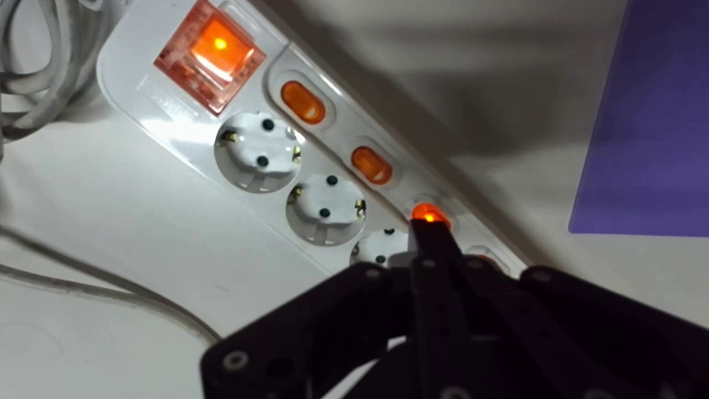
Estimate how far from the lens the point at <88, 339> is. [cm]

27.9

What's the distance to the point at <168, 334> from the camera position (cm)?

27.8

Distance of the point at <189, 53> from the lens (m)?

0.166

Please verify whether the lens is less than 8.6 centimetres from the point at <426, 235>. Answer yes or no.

No

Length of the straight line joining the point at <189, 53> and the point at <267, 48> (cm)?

3.2

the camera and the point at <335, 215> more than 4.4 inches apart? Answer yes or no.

Yes

